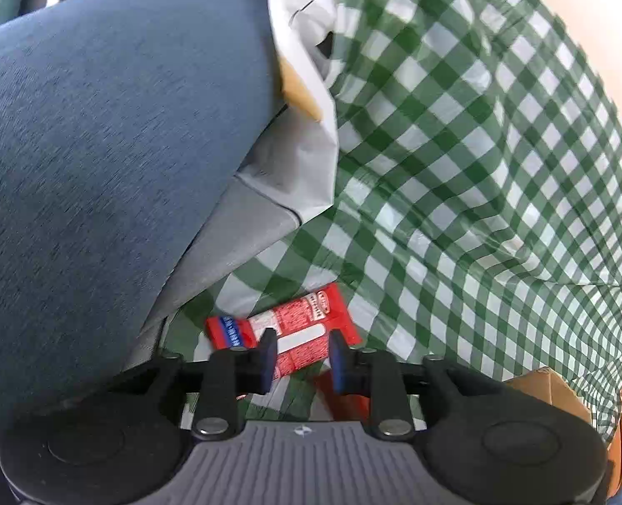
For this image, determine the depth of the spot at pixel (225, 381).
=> ~0.077 m
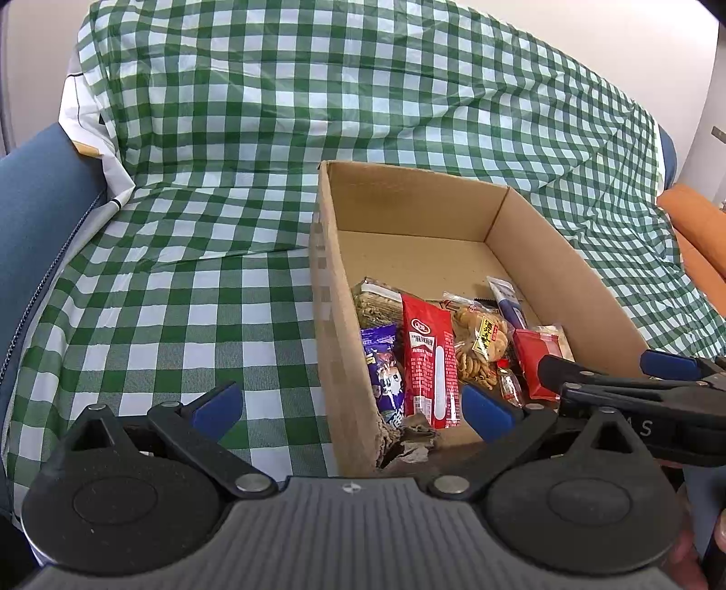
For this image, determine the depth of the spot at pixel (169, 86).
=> ~0.423 m
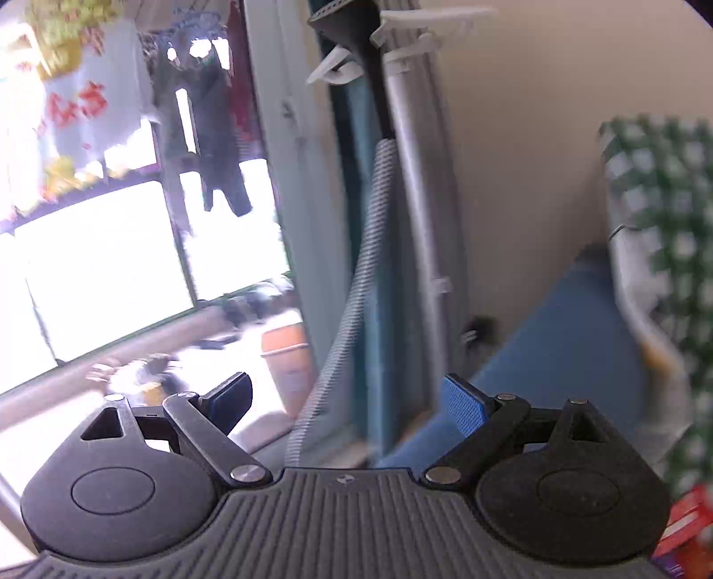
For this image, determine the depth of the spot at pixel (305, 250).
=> ~0.838 m
